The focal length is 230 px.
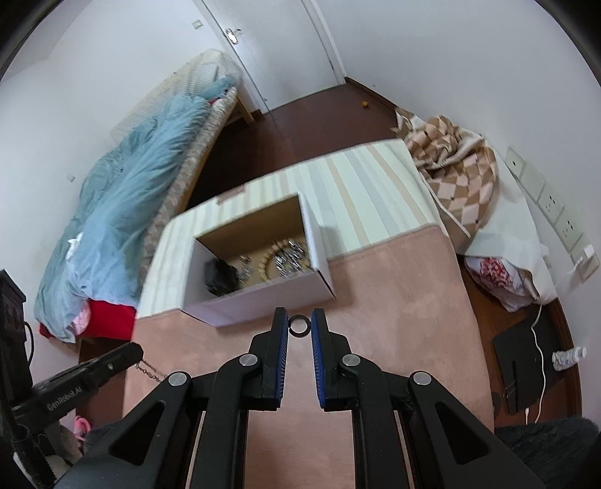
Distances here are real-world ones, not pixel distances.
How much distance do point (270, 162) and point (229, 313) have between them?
1.316m

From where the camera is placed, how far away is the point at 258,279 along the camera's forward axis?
32.2 centimetres

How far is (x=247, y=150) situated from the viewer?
1.657 m

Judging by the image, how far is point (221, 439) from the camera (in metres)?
0.044

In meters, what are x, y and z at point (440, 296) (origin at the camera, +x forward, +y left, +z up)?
(0.216, -0.155, -0.044)

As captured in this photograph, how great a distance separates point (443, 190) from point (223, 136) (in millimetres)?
2242

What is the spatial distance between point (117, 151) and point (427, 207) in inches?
92.32

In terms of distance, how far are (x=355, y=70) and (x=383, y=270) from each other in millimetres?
2057

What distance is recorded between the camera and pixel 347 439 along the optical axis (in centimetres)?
17.3

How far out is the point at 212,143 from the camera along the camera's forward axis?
3.592 ft

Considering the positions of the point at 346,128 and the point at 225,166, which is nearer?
the point at 346,128

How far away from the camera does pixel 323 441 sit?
0.179 m

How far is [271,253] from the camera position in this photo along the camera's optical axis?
33.1 cm

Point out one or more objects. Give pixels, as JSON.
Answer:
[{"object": "dark ring", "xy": [299, 325]}]

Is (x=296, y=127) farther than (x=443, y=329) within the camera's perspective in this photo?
Yes

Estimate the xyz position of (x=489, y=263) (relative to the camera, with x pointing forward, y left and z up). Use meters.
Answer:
(0.440, -0.484, -0.020)

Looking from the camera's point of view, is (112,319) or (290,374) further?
(112,319)

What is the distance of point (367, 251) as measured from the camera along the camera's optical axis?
283 millimetres
